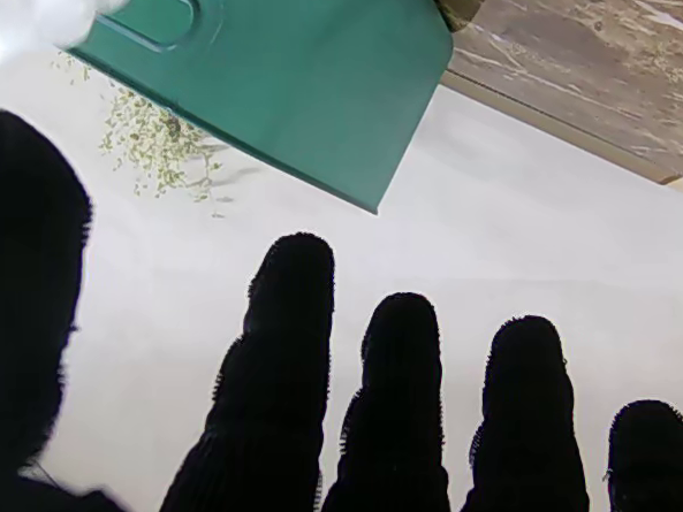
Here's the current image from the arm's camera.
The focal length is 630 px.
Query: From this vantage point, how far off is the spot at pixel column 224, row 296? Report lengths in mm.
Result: 724 millimeters from the camera.
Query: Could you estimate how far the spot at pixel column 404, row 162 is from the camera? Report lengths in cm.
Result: Its depth is about 67.6 centimeters.
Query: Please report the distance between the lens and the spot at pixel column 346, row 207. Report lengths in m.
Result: That's 0.688 meters.
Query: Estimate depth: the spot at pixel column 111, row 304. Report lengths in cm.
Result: Maybe 77.4 centimeters.
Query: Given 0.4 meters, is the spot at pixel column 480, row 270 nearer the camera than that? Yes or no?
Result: no
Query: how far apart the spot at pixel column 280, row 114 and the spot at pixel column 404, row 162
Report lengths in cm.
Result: Just about 37.0 centimeters.
